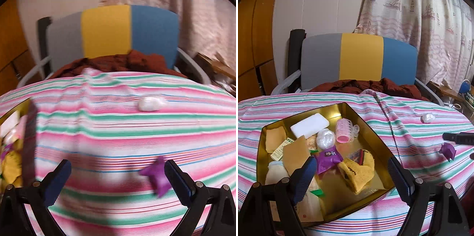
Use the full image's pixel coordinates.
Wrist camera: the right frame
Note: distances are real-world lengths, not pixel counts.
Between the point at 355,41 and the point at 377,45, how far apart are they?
19.6cm

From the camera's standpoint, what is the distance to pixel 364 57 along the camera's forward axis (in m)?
0.880

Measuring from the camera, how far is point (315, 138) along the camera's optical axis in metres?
0.265

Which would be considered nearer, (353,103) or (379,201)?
(379,201)

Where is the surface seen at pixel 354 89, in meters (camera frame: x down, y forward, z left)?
(-0.188, 0.713, 0.010)

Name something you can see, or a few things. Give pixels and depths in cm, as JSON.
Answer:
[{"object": "gold tin", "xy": [263, 145], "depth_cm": 21.3}]

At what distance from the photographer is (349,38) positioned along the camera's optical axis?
81.4cm

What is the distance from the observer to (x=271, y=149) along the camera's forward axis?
22.0cm

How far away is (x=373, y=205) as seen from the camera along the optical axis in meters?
0.167

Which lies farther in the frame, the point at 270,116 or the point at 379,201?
the point at 270,116

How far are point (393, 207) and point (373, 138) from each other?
0.546ft

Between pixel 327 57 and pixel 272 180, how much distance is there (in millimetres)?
983

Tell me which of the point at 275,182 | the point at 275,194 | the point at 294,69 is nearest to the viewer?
the point at 275,194

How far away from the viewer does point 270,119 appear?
1.105ft

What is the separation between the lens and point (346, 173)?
180 millimetres

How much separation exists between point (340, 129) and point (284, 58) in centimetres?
136.0

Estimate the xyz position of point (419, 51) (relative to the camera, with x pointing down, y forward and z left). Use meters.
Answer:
(-0.730, 0.892, -0.680)

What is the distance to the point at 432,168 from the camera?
0.764ft
